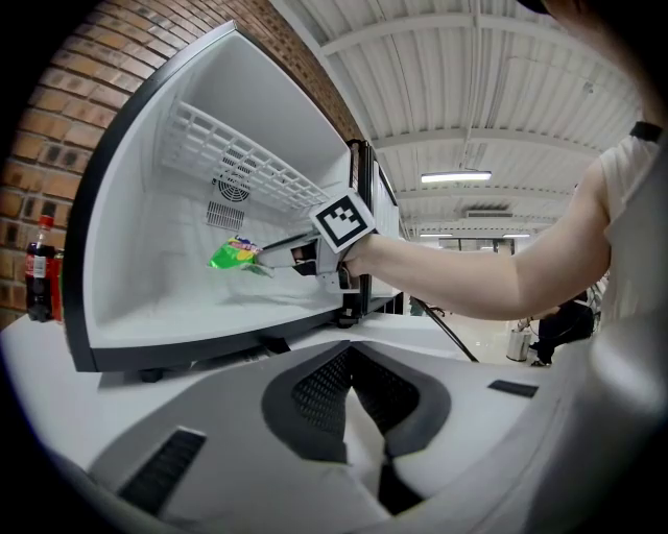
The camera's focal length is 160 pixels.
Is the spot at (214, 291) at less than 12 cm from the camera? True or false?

False.

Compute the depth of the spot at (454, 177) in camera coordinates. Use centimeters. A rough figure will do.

191 cm.

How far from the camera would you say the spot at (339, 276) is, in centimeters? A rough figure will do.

25 cm.

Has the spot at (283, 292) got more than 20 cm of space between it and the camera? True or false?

True.

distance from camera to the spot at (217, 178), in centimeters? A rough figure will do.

25 cm.

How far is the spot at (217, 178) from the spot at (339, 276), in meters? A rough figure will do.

0.32 m.

